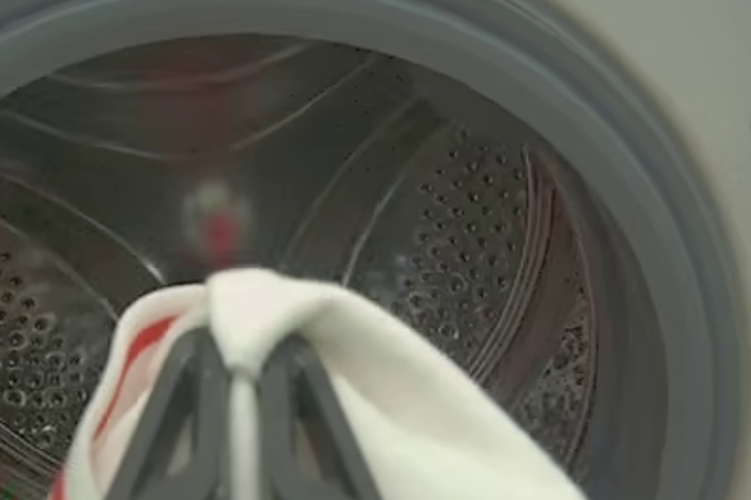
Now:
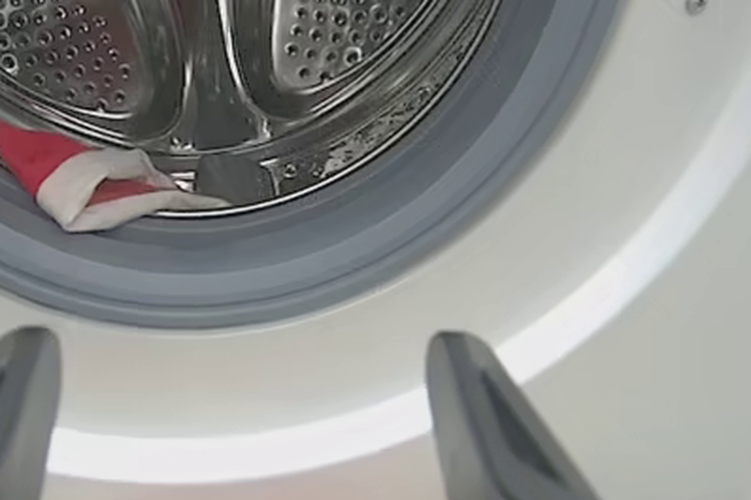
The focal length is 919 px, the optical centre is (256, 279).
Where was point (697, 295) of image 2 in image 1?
out of view
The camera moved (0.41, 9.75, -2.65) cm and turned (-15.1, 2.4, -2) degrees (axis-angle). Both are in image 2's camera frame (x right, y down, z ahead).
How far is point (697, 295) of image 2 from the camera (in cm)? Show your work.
In image 1: out of view, so can't triangulate
Estimated depth ≈ 38.8 cm
